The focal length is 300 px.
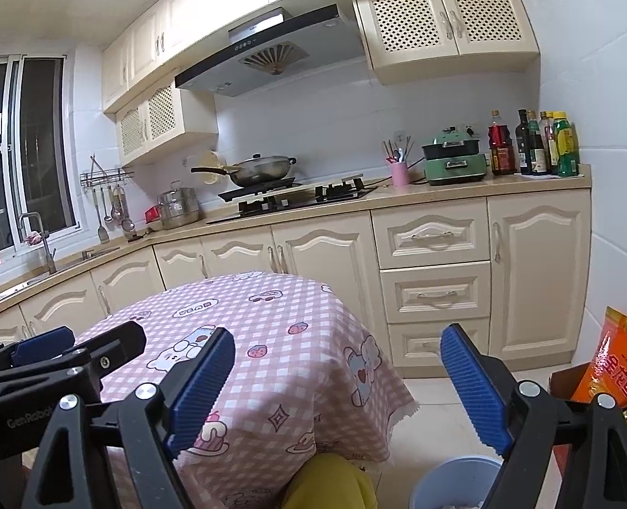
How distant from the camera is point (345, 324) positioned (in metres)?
0.421

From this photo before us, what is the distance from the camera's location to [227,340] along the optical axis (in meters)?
0.107

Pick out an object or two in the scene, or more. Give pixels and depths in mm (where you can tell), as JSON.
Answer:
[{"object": "orange bag", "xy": [620, 367]}, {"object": "bin", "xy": [449, 490], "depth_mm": 528}]

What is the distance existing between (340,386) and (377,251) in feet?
2.492

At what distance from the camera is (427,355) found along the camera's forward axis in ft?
3.645

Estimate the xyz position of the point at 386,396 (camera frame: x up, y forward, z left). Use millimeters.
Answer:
(-255, 488, -126)

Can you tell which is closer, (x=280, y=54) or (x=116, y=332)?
(x=116, y=332)

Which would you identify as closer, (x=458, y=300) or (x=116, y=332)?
(x=116, y=332)

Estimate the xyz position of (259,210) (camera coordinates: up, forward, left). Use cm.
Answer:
(20.2, 136.4, 24.9)

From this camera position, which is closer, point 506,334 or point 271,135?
point 506,334

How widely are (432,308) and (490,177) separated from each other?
0.565 m

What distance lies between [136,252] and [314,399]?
1473 millimetres

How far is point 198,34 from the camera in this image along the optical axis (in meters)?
1.211

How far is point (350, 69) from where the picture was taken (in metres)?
1.390

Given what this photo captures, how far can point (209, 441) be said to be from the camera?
225 millimetres

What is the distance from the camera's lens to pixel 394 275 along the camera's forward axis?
1059mm

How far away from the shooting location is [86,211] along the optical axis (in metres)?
1.603

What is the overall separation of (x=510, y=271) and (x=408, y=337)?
465 mm
